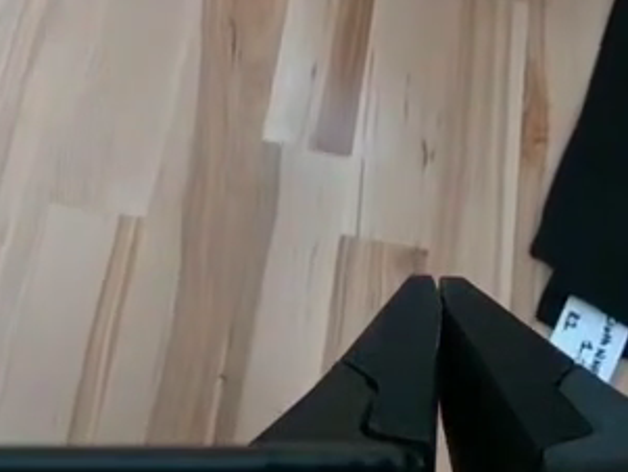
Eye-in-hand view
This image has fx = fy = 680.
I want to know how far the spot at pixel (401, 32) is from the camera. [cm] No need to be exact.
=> I'd say 35 centimeters.
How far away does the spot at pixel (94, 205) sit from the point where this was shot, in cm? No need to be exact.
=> Looks like 31 centimeters.
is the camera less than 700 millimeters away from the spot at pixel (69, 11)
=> Yes
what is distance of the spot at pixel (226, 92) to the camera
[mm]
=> Looks like 333 millimeters.
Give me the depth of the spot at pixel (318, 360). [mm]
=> 312 millimeters.
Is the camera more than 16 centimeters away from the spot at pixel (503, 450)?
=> No
